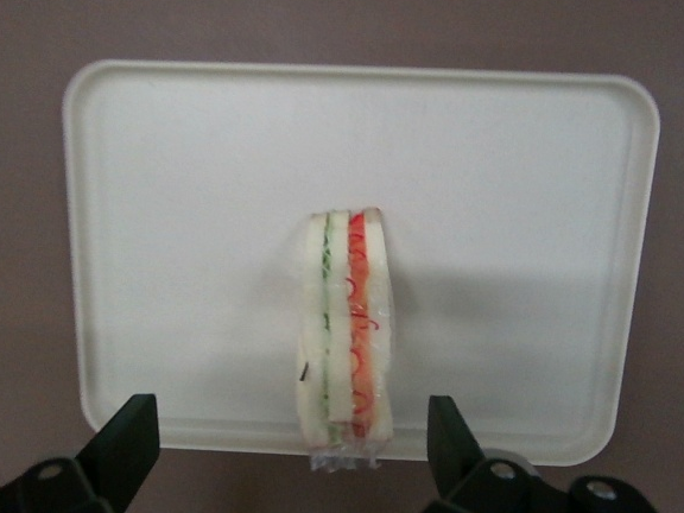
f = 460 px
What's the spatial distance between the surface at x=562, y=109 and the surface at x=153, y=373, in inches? 13.1
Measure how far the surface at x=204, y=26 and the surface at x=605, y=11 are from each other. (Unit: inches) 9.9
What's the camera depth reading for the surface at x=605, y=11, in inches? 11.3
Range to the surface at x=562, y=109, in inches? 11.7
